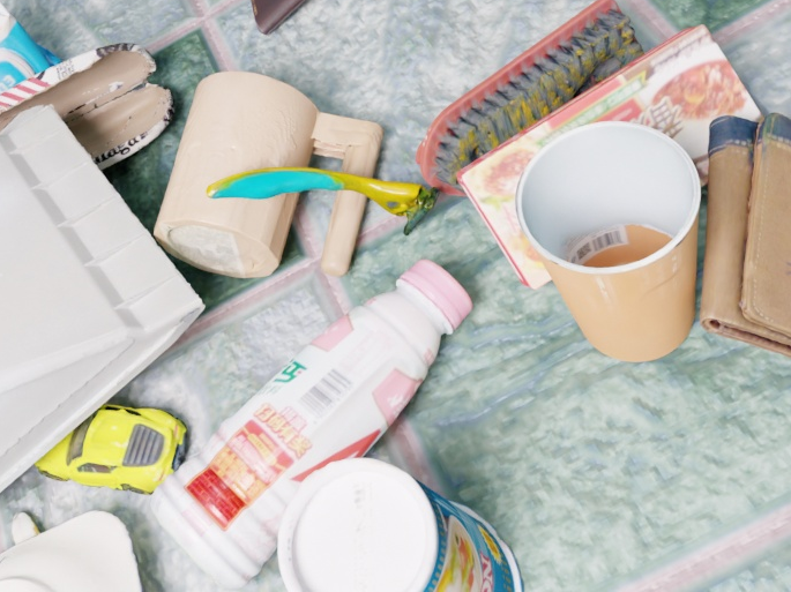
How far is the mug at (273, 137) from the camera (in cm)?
65.6
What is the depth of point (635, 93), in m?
0.56
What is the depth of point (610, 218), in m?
0.47
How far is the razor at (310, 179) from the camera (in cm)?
60.9
